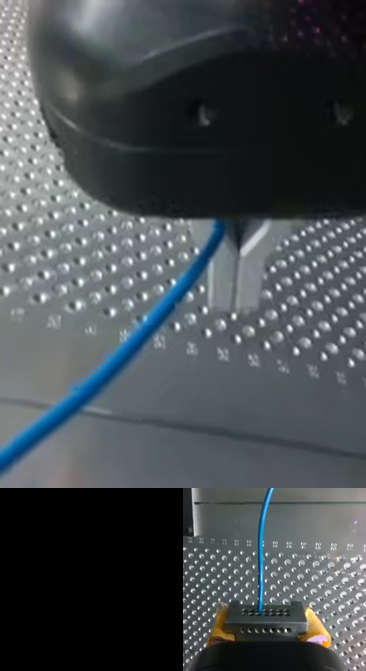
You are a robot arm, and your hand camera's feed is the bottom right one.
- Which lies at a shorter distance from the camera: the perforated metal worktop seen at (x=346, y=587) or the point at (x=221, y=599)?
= perforated metal worktop seen at (x=346, y=587)
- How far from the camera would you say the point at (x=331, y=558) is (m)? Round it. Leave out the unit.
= 0.32
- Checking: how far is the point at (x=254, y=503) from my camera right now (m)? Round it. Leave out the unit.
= 0.32
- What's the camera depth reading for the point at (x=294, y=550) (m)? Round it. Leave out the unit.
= 0.33
